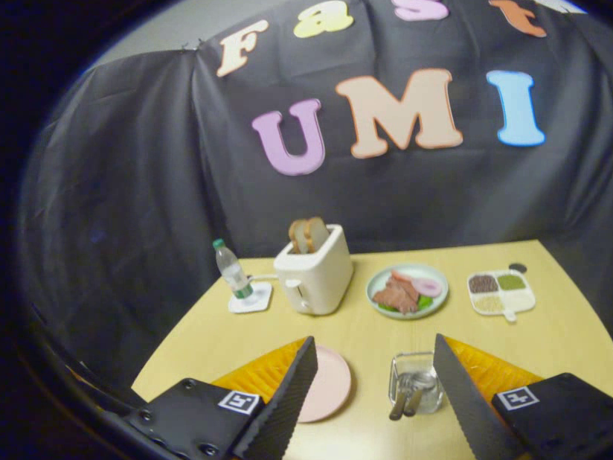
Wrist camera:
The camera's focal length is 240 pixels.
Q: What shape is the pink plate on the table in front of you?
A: Round
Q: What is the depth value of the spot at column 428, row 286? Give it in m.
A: 0.521 m.
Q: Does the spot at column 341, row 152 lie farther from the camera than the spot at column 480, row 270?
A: Yes.
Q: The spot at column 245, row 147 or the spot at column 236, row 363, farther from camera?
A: The spot at column 245, row 147.
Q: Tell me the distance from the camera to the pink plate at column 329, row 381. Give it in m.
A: 0.376 m.
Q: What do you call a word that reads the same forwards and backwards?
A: A word that reads the same in both directions is called a palindrome.
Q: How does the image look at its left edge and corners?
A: Dark and vignetted
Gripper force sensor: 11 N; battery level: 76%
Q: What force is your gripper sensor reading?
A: My gripper force sensor is reading 11 N.
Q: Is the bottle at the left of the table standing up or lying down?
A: Standing upright
